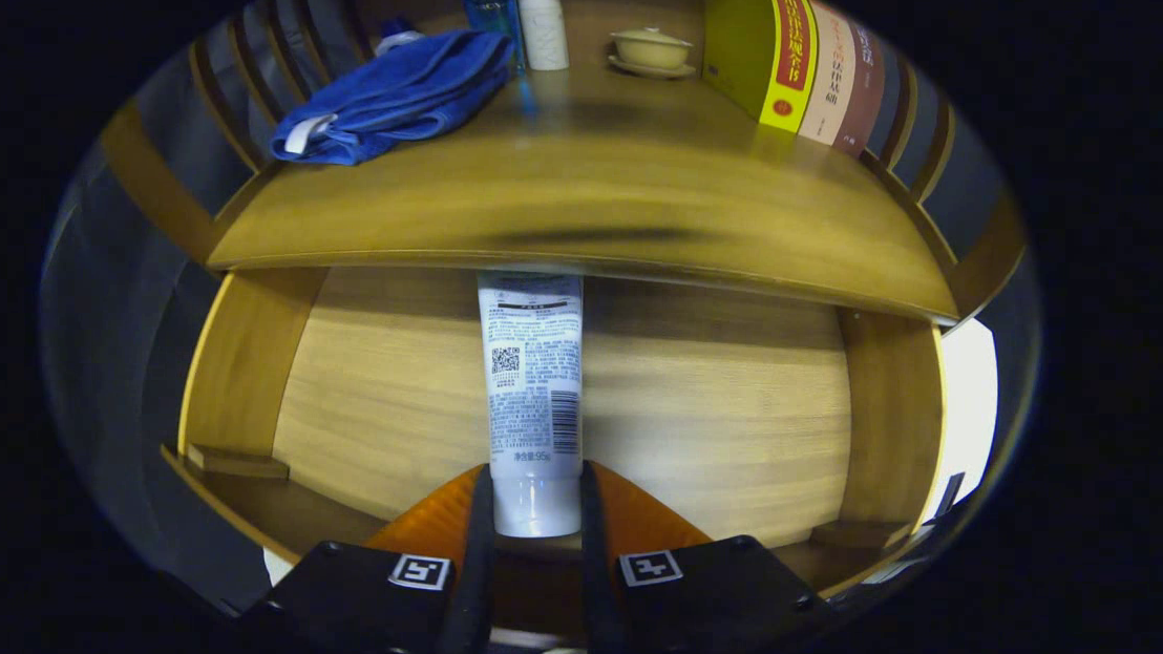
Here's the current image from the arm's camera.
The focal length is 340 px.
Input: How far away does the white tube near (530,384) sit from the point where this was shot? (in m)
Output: about 0.135 m
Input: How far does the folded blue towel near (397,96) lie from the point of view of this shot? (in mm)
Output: about 153 mm
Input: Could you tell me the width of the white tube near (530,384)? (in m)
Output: about 0.037 m
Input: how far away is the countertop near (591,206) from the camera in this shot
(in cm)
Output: about 14.4 cm
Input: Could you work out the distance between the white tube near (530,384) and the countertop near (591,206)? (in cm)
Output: about 9.3 cm
